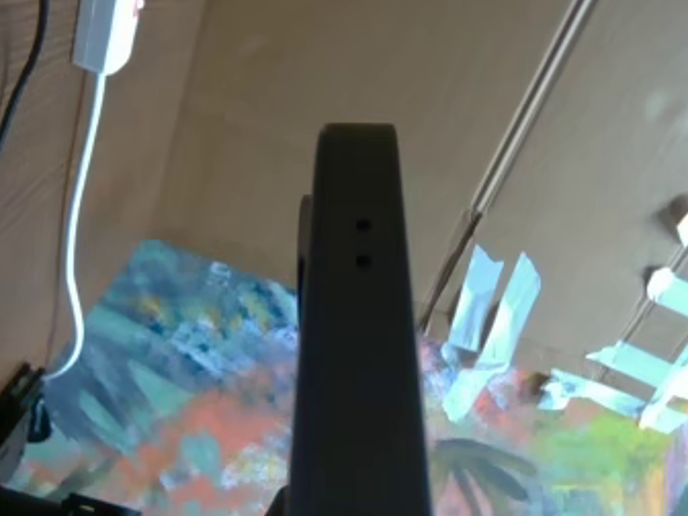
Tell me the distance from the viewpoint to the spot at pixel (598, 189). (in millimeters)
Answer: 928 mm
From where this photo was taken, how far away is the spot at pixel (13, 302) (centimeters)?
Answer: 52.5 cm
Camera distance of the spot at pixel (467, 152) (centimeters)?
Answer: 91.3 cm
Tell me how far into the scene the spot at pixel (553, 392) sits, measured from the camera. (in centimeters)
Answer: 109.8 cm
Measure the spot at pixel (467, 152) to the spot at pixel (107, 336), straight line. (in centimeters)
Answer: 63.6 cm
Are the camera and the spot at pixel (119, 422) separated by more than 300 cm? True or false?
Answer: false
